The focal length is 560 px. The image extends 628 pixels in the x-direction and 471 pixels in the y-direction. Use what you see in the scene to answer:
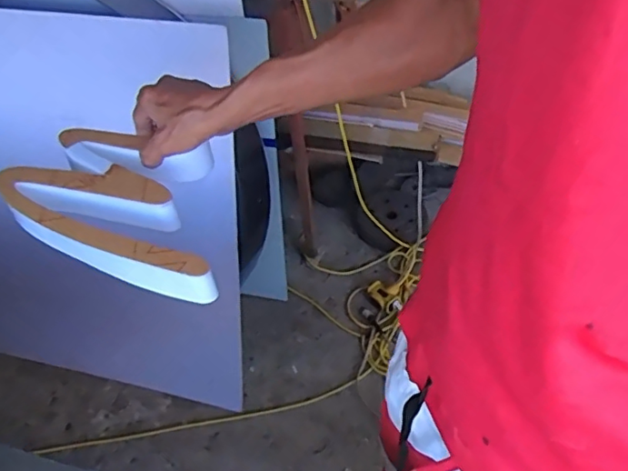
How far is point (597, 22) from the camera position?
0.186m

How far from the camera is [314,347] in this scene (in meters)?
1.471

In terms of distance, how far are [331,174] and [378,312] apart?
49.5 cm

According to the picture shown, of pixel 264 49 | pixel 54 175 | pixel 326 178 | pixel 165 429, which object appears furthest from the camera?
pixel 326 178

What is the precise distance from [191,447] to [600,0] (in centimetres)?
132.7

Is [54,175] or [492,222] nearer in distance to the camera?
[492,222]

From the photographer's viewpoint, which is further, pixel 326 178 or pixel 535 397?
pixel 326 178

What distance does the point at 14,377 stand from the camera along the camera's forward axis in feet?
4.640

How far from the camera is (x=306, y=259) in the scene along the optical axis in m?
1.676

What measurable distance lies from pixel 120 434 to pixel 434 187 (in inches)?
44.98

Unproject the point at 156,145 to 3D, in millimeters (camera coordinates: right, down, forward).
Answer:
(-154, -88, 550)

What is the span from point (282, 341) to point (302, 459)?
1.028ft

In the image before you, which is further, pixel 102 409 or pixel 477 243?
pixel 102 409

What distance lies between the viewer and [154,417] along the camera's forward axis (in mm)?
1388

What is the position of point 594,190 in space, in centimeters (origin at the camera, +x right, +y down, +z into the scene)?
(10.4, -1.7, 20.6)

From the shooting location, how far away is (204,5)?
168.9 cm

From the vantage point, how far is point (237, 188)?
44.79 inches

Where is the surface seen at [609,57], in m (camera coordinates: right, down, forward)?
(0.099, -0.060, 0.187)

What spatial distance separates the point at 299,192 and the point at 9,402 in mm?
883

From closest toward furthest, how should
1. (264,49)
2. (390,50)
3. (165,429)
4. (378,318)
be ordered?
(390,50), (264,49), (165,429), (378,318)

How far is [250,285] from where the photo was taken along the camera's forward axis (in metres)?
1.379

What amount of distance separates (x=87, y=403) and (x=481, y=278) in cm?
136.5

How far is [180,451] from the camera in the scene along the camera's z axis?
1311mm
